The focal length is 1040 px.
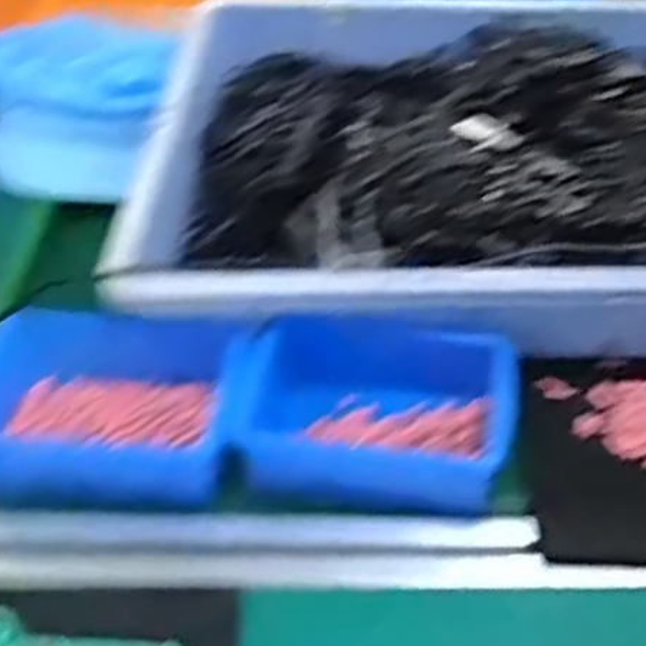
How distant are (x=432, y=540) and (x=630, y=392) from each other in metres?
0.148

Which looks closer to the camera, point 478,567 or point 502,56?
point 478,567

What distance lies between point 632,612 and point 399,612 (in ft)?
0.398

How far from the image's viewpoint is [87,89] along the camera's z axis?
0.793m

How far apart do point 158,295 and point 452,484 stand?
0.646 feet

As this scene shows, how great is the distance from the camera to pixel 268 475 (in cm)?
58.7

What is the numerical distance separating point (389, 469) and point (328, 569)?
6.2cm

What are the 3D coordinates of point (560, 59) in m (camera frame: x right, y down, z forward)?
(0.184, -0.203, 0.775)

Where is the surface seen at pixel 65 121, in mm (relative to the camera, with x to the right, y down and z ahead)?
(-192, -152, 785)

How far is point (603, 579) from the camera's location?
55.4 centimetres

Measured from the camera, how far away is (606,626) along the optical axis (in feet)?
1.836

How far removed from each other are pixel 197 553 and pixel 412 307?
0.581 ft

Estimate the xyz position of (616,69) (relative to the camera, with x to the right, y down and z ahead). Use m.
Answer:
(0.228, -0.195, 0.772)

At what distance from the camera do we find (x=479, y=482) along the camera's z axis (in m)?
0.557

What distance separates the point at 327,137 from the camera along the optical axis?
2.343 feet

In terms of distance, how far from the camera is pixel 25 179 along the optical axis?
0.782m

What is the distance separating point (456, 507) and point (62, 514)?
214 mm

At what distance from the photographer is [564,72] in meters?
0.780

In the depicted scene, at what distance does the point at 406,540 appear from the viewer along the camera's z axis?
0.580 meters

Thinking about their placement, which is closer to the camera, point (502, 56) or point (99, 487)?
point (99, 487)
